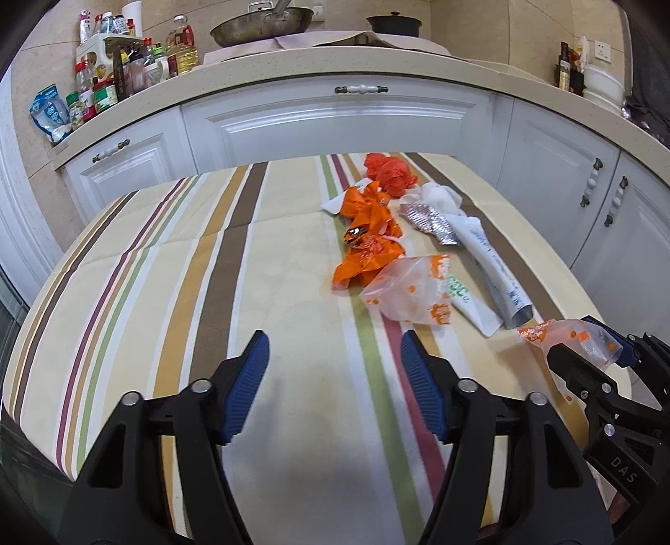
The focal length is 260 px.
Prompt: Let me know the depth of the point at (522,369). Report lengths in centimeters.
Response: 14.1cm

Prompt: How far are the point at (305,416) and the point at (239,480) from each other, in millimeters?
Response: 59mm

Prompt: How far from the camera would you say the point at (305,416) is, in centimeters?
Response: 13.6cm

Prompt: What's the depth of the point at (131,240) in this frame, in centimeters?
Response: 28.7cm

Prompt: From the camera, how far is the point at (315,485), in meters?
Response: 0.105m

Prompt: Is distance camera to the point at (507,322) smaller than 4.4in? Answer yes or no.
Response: no

